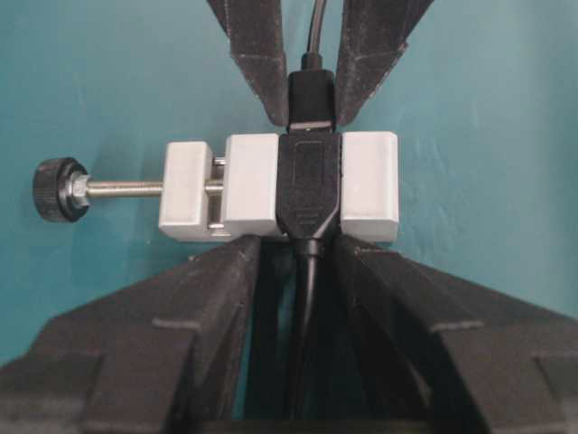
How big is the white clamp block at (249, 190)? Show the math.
Real span ≈ 2.4 cm
Opposite edges: (248, 134), (250, 233)
Apparent span = √((250 - 248)² + (233 - 134)²) = 99 px
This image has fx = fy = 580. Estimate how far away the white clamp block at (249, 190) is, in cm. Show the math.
Depth = focal length · real span / apparent span = 580 · 2.4 / 99 = 14.1 cm
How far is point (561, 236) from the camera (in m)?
0.147
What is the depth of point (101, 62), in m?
0.188
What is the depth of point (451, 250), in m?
0.149
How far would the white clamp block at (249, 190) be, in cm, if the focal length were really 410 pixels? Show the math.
Depth = focal length · real span / apparent span = 410 · 2.4 / 99 = 9.9 cm
